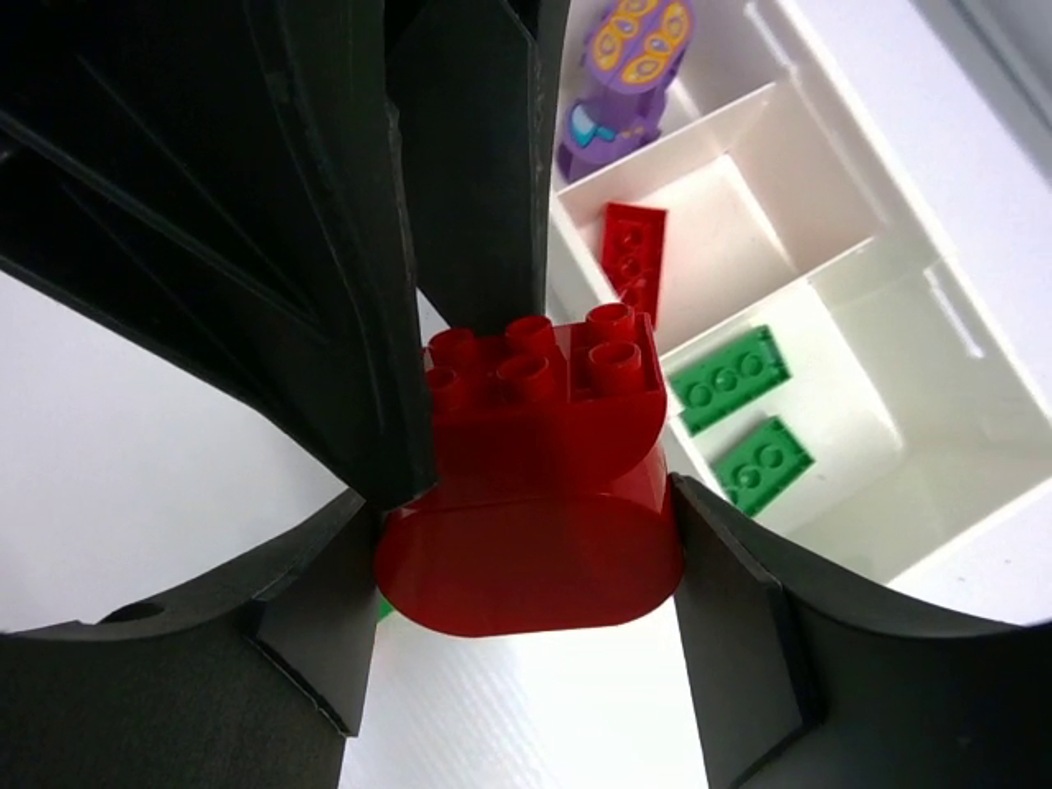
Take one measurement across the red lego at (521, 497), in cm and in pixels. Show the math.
True size ≈ 6.4 cm
Edges: (505, 332), (535, 629)
Apparent size = √((535 − 505)² + (629 − 332)²) = 299 px
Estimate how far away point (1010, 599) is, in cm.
34.6
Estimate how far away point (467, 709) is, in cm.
31.9
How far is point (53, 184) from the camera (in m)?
0.088
